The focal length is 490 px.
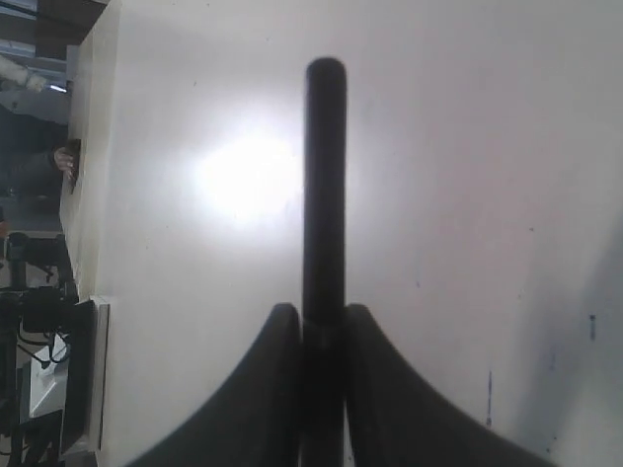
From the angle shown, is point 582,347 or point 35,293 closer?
point 582,347

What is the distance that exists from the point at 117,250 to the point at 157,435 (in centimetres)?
35.7

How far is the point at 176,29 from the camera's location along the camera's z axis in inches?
19.20

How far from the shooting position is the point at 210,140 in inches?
14.43

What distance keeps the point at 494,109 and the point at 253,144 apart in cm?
17.8

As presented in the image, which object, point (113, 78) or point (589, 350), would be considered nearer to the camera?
point (589, 350)

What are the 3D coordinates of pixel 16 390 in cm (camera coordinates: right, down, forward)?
(-74.0, 39.3, 124.7)

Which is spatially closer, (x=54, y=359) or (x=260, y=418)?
(x=260, y=418)

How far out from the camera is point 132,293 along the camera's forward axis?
0.606 metres

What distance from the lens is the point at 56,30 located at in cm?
296.2

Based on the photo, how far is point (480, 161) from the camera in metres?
0.141

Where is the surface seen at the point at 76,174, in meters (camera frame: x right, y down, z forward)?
(-0.781, -0.198, 1.622)

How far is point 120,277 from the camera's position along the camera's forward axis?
690mm

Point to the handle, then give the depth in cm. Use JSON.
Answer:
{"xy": [324, 194], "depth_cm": 9.6}

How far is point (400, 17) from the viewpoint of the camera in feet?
0.578

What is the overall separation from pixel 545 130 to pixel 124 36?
840 mm

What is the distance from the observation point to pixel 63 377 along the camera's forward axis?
1449 millimetres

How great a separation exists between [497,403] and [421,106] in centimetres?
9.5
